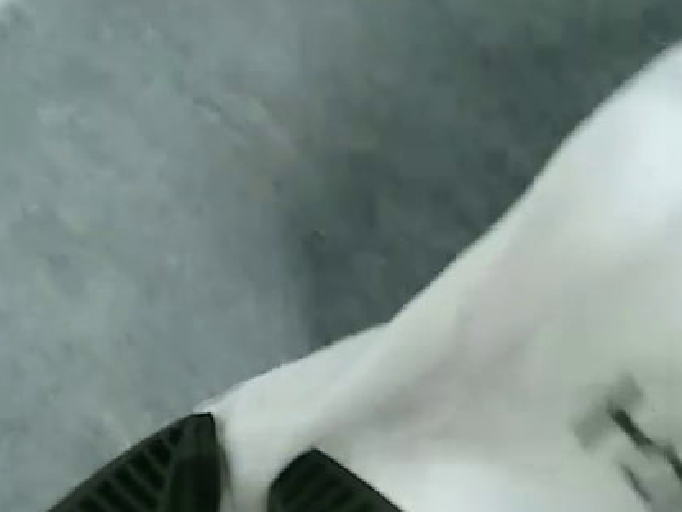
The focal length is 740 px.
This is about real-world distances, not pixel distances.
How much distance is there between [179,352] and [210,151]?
6.0cm

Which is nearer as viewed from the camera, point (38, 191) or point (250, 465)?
point (250, 465)

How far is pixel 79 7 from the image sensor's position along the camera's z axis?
9.42 inches

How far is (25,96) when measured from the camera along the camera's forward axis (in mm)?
241

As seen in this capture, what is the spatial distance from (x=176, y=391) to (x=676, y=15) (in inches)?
6.42

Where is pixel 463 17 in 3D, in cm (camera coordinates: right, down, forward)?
(3.2, -6.3, 20.6)

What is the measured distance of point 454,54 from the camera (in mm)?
205

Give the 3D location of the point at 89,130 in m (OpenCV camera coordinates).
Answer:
(-0.080, -0.040, 0.233)

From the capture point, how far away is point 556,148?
7.67 inches

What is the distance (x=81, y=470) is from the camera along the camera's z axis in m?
0.218

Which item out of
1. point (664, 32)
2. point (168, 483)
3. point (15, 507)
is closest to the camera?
point (168, 483)

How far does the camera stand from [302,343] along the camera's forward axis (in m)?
0.207

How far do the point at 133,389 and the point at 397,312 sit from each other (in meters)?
0.084

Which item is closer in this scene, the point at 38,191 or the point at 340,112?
the point at 340,112

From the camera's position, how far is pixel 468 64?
203 millimetres

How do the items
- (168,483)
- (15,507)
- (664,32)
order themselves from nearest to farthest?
(168,483)
(664,32)
(15,507)

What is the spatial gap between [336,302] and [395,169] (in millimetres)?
39

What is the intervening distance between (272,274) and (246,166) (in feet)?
0.109

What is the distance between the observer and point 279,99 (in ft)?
0.712

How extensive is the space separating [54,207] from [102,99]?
0.124 feet

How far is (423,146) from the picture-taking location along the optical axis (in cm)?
20.4

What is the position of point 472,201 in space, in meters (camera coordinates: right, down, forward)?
(0.034, -0.014, 0.199)

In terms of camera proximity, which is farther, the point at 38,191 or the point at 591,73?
the point at 38,191
